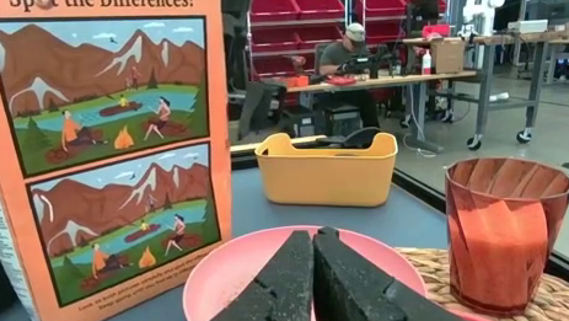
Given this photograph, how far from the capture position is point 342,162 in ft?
1.768

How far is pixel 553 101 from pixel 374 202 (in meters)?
5.862

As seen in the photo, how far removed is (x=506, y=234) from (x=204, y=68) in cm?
27.7

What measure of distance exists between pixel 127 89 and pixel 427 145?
11.666 ft

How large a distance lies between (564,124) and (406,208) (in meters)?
4.556

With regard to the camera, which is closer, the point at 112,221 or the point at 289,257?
the point at 289,257

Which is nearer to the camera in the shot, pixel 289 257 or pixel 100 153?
pixel 289 257

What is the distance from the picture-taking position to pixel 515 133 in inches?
152.28

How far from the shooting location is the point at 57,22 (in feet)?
0.873

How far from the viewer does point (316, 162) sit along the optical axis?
1.793 ft

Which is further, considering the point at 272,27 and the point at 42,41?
the point at 272,27

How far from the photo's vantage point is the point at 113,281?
0.341 metres

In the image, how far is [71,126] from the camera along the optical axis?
11.30 inches

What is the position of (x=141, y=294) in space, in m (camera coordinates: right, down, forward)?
(-0.137, 0.128, 0.367)

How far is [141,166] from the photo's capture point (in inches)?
13.12

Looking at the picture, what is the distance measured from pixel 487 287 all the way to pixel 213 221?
252mm

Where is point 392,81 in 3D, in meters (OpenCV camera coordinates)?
(0.862, -0.626, 3.225)

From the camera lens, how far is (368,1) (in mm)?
4540

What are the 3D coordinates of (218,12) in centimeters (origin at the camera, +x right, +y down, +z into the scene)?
(-5.9, -12.9, 34.9)

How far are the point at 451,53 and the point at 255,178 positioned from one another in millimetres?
3045

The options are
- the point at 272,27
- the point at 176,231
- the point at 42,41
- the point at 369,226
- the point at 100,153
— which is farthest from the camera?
the point at 272,27

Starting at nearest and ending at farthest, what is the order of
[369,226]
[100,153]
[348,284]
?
[348,284], [100,153], [369,226]

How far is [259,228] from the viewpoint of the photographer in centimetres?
51.5
